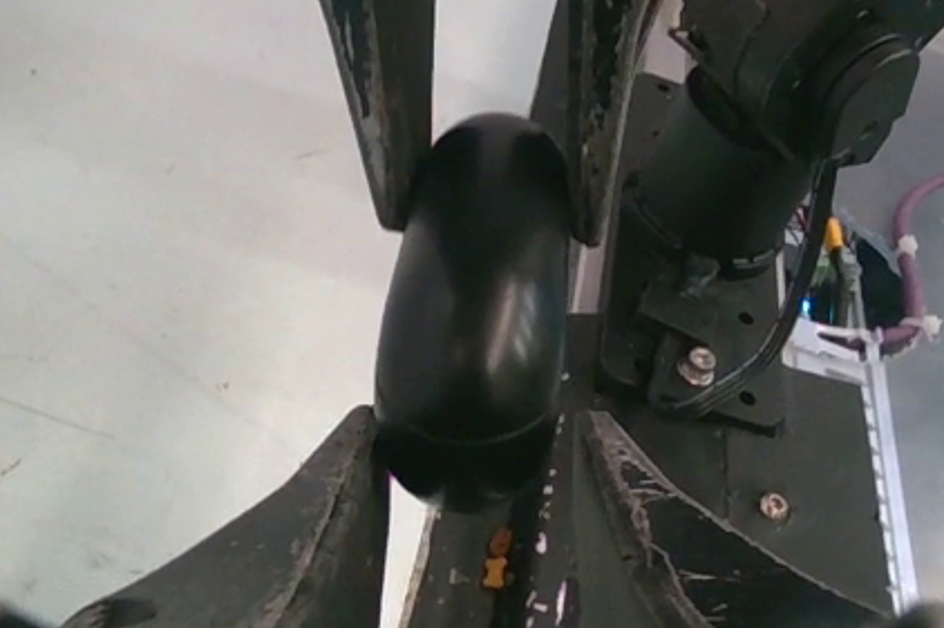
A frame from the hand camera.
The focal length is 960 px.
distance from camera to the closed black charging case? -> approximately 12.6 cm
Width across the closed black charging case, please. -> approximately 2.4 cm
